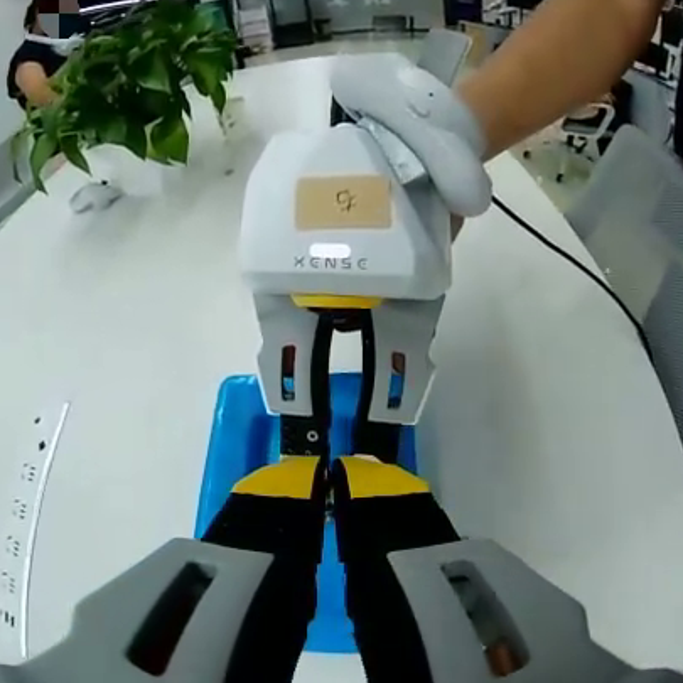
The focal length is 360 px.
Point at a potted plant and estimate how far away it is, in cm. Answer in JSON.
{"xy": [123, 83], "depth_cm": 33.7}
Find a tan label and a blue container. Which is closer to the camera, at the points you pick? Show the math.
Tan label: at (356, 201), depth ≈ 9.3 cm
Blue container: at (243, 446), depth ≈ 23.0 cm
Comparison: 9.3 < 23.0
Closer: tan label
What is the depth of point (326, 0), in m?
4.640
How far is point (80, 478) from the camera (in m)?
0.222
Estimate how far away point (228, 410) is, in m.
0.215
